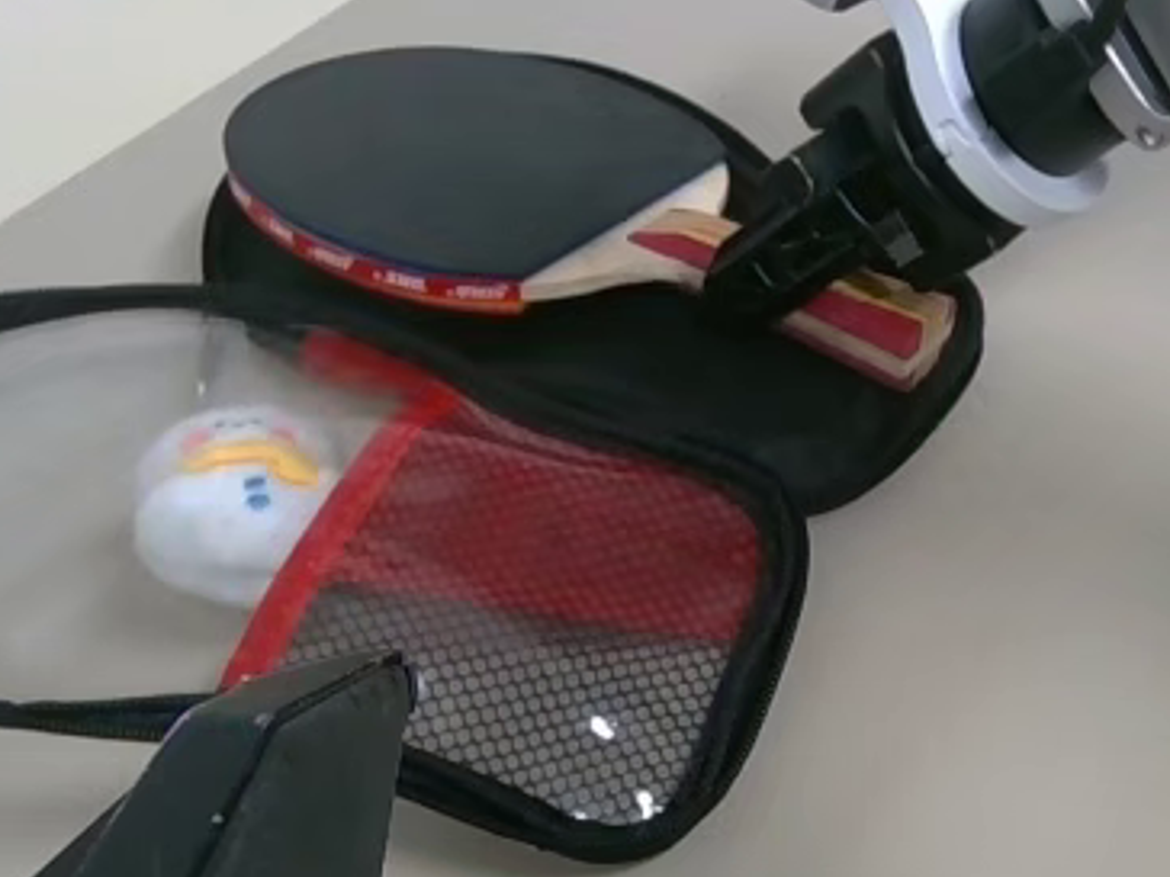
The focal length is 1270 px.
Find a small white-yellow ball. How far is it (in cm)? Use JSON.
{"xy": [229, 496], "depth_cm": 31.0}
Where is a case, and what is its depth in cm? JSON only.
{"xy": [544, 602], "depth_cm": 29.2}
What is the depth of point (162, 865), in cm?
6.5
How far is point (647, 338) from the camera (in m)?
0.361
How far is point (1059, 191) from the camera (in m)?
0.293
